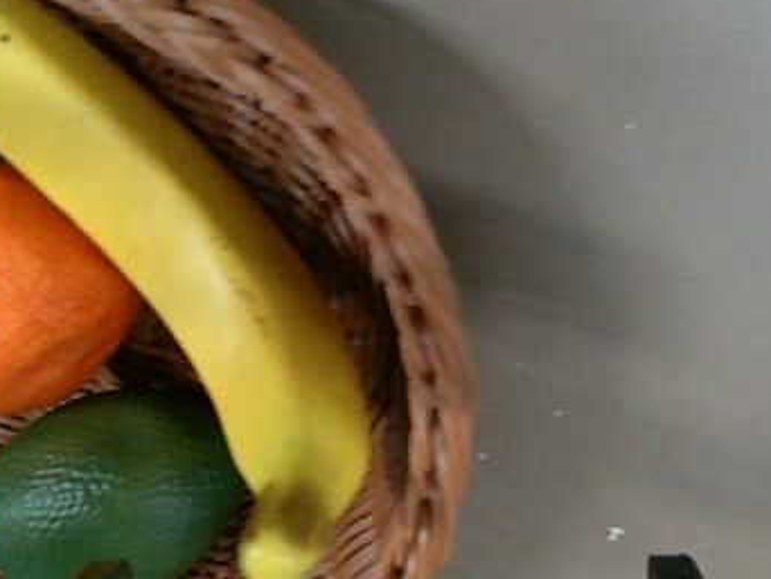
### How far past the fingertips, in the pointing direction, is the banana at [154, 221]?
The banana at [154, 221]: 2.6 inches.

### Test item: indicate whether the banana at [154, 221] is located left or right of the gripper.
I'm going with left.

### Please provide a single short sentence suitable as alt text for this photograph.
A wicker basket holding a yellow banana, an orange fruit and a green fruit rests on a grey surface.

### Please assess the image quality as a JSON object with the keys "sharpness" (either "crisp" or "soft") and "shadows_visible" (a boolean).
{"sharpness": "soft", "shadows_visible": true}

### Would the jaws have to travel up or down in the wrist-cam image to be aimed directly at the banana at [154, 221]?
Up, toward the banana at [154, 221].

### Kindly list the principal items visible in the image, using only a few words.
Banana, orange fruit, green fruit, wicker basket, grey surface.

